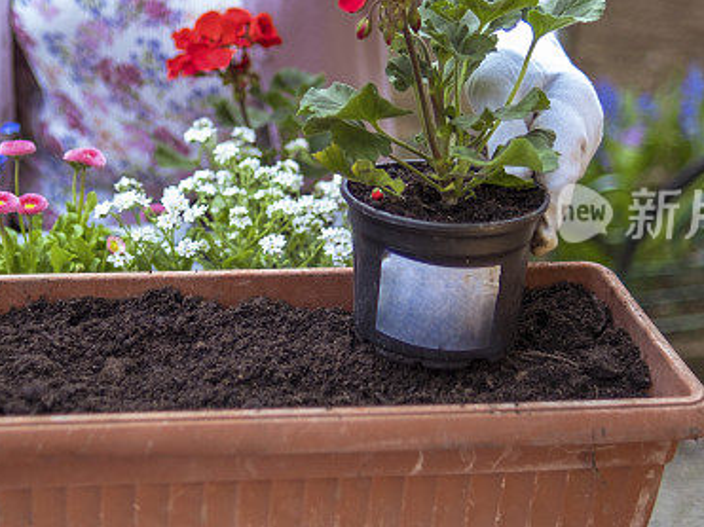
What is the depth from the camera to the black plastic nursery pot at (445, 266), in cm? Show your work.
Opposite edges: (343, 196), (547, 198)
Actual span across the view ~ 17.2 cm
Span in pixels = sqrt((547 - 343)**2 + (198 - 196)**2) = 204 px
Focal length ~ 1210 px
Distance = focal length * actual span / span in pixels = 1210 * 17.2 / 204 = 102.0 cm
